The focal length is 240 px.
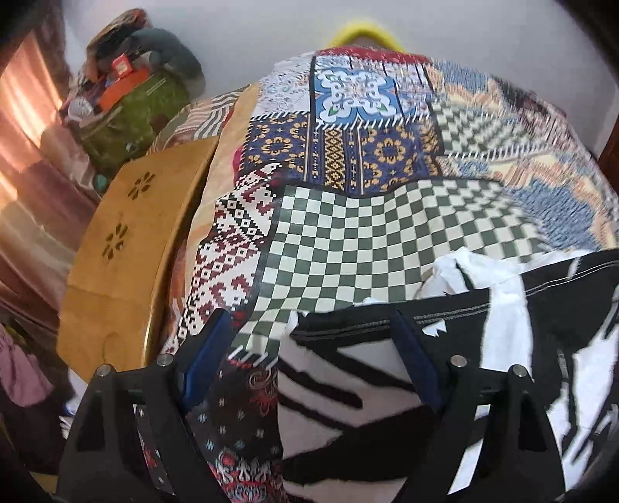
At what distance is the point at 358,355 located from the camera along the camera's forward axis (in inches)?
4.45

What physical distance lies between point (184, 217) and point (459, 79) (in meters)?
0.580

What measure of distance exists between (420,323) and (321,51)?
52.8 centimetres

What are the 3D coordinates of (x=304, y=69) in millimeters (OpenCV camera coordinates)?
(-12, -328, 342)

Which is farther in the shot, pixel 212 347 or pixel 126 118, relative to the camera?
pixel 126 118

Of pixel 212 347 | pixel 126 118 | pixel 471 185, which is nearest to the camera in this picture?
pixel 212 347

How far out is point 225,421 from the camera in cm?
12.6

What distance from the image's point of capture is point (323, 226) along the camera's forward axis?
261mm

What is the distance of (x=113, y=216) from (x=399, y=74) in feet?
2.077

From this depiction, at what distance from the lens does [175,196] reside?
0.353m

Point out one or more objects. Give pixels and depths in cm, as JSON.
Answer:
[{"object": "black-and-white garment", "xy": [503, 348], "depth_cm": 9.6}, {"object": "patchwork bedspread", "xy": [368, 240], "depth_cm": 23.8}, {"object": "wooden board", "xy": [128, 263], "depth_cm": 30.1}]

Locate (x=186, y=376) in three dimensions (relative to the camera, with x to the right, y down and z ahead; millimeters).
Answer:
(-41, 42, 63)

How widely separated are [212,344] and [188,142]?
1.685 feet

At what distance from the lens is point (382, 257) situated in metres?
0.219

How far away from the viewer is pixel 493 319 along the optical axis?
0.358 ft

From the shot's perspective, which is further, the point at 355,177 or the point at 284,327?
the point at 355,177

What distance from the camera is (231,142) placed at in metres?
0.345

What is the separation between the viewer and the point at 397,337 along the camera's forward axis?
0.313 ft
